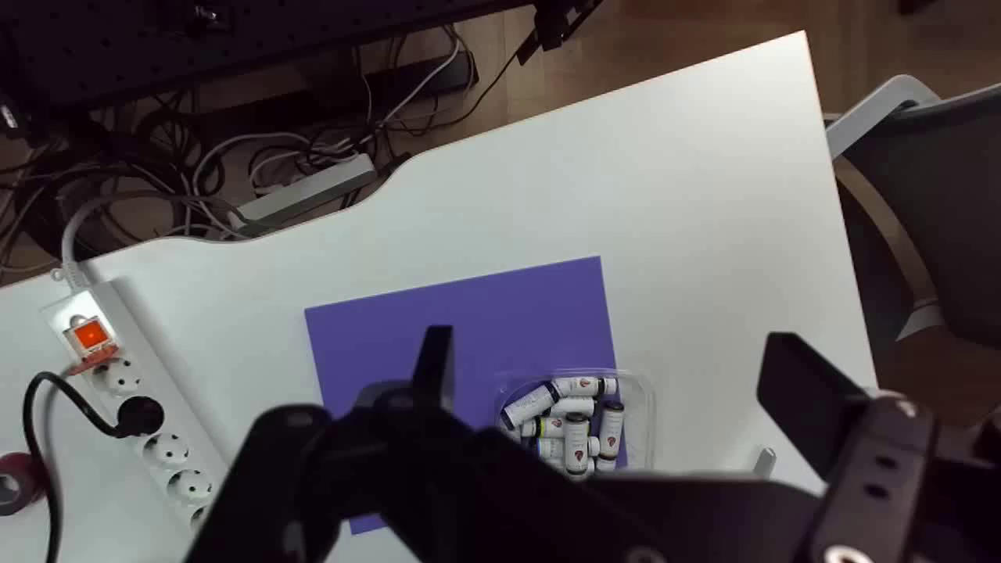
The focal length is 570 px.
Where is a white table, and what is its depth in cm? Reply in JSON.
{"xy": [704, 235], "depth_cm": 66.9}
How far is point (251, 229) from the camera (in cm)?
125.4
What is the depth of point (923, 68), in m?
1.720
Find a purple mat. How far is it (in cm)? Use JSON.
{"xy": [508, 328], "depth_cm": 63.3}
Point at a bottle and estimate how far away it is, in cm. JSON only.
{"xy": [575, 446], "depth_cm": 62.6}
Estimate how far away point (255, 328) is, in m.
0.580
